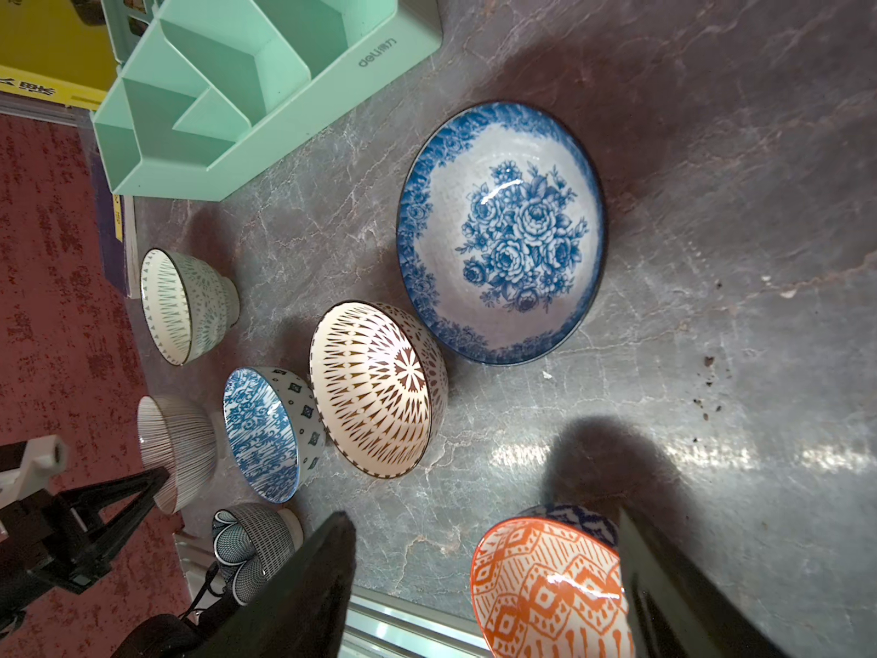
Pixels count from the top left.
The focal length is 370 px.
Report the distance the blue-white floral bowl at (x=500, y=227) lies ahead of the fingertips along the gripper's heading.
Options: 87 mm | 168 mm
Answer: 168 mm
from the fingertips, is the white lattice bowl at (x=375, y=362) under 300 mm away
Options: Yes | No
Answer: Yes
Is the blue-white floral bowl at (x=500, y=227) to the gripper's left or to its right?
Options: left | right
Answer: right
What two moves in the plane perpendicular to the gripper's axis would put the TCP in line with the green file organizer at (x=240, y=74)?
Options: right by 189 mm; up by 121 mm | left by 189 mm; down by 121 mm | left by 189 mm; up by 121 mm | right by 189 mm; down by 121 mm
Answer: left by 189 mm; up by 121 mm
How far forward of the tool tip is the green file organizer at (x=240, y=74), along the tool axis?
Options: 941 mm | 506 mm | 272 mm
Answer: 272 mm
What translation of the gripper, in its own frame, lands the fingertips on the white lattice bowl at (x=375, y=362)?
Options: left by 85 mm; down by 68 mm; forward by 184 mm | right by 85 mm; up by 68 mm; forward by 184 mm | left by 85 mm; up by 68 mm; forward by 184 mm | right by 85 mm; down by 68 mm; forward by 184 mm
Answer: left by 85 mm; down by 68 mm; forward by 184 mm
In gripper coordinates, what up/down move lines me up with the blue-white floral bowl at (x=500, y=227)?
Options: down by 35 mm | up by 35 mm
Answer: up by 35 mm
